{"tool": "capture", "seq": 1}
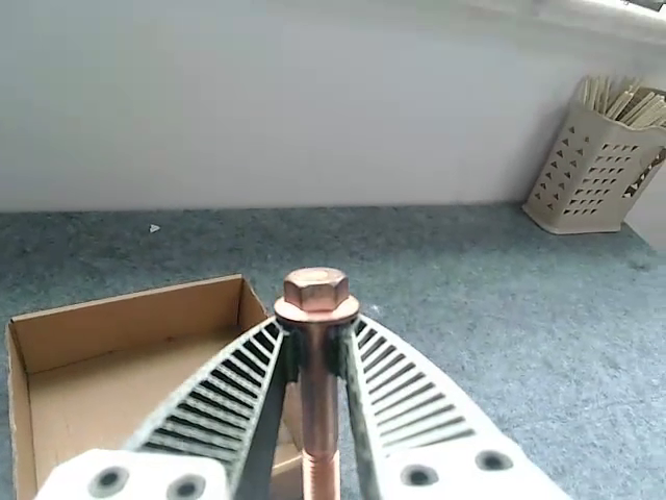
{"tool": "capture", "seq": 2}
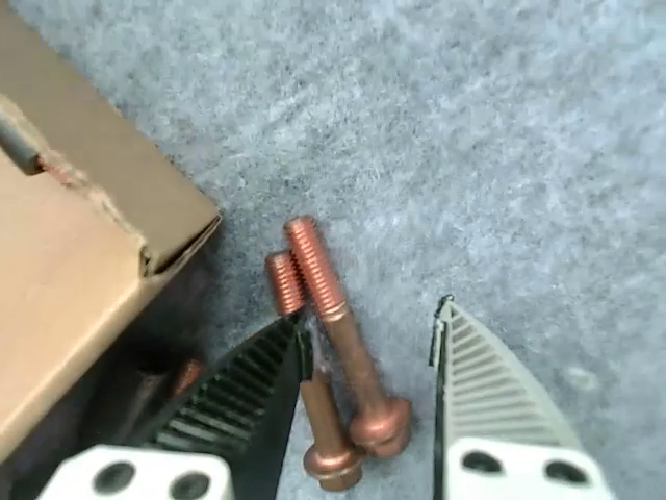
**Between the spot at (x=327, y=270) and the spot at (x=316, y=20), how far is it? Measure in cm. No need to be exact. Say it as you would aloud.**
Seven centimetres.

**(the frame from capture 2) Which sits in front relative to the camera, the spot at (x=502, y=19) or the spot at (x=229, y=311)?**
The spot at (x=502, y=19).

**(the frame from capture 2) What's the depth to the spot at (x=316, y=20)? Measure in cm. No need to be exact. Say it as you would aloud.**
Twelve centimetres.

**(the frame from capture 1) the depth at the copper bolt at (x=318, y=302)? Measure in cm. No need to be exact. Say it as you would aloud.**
Twelve centimetres.

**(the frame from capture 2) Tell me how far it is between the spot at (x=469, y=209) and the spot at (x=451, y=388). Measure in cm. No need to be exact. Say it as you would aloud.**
Six centimetres.

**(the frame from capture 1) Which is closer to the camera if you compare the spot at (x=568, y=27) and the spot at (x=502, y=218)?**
The spot at (x=568, y=27).

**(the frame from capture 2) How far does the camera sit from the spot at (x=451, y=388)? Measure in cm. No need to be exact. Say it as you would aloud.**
Nine centimetres.

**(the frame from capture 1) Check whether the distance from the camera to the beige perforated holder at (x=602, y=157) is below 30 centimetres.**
No.

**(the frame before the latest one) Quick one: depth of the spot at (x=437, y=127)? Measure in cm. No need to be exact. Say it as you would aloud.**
Fifty-four centimetres.

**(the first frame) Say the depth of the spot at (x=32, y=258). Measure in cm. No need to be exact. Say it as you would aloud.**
Thirty-nine centimetres.

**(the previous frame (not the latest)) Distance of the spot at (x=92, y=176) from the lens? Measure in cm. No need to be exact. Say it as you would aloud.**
Forty-four centimetres.

